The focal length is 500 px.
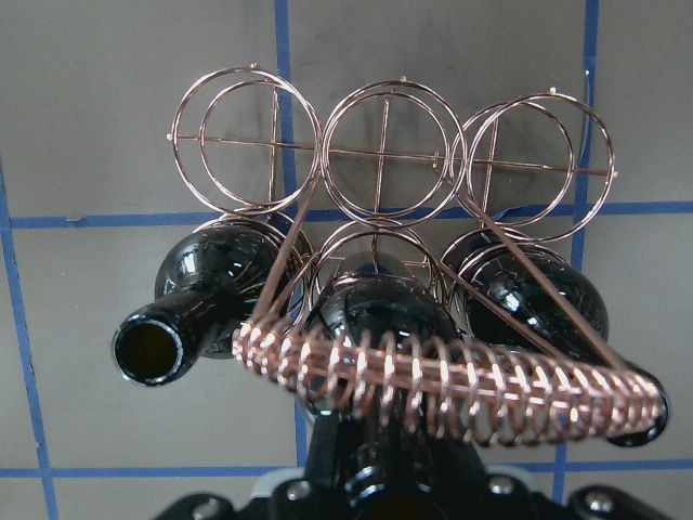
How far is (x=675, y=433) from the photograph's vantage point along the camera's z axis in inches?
17.79

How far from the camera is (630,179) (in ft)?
1.323

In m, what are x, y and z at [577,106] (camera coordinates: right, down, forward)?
(0.175, -0.117, 0.390)

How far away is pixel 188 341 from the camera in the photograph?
173 mm

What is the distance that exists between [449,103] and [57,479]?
0.494 metres

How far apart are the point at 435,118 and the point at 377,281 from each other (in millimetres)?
221

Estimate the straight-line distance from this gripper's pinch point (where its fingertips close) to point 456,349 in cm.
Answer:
4.2

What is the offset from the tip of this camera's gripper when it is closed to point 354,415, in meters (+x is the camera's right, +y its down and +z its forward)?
(-0.010, -0.016, -0.020)

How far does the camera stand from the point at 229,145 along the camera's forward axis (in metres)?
0.403

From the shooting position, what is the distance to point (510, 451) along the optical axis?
45.8 cm

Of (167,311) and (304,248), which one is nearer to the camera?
(167,311)

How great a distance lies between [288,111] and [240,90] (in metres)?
0.040

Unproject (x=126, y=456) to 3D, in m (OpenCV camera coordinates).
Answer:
(-0.212, 0.187, 0.467)

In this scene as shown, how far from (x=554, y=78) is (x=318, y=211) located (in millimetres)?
212

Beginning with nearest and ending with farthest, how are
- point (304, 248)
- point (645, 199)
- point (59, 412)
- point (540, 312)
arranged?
point (540, 312) → point (304, 248) → point (645, 199) → point (59, 412)

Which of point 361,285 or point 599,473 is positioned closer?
point 361,285

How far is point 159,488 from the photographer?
47.4 centimetres

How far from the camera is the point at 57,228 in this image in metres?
0.420

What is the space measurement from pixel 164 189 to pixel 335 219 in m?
0.143

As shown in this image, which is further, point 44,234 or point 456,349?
point 44,234

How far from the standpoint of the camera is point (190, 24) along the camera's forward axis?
1.258 feet

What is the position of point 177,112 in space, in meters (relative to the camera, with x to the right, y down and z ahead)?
(-0.140, -0.115, 0.397)

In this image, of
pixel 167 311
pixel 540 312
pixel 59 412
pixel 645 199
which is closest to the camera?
pixel 167 311

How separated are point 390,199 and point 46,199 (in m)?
0.286

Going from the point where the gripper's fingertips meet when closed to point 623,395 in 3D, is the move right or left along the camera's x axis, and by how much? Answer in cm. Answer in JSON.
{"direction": "right", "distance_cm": 4.5}

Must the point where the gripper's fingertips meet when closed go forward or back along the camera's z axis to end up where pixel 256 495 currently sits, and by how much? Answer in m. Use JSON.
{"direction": "back", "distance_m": 0.050}

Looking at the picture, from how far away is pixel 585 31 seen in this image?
38.0 cm
